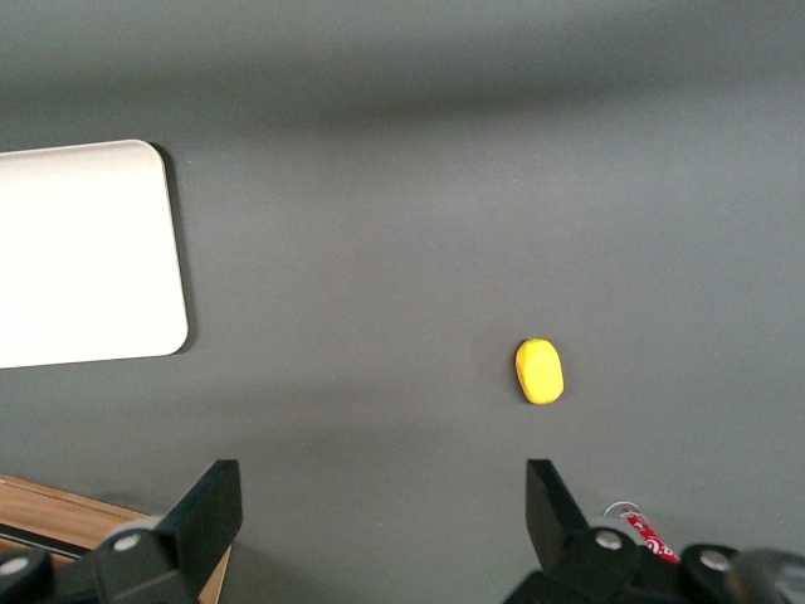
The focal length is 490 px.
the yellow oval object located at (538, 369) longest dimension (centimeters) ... 7.7
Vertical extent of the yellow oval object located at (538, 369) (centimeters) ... 4.1
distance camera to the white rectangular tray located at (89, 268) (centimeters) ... 60.4
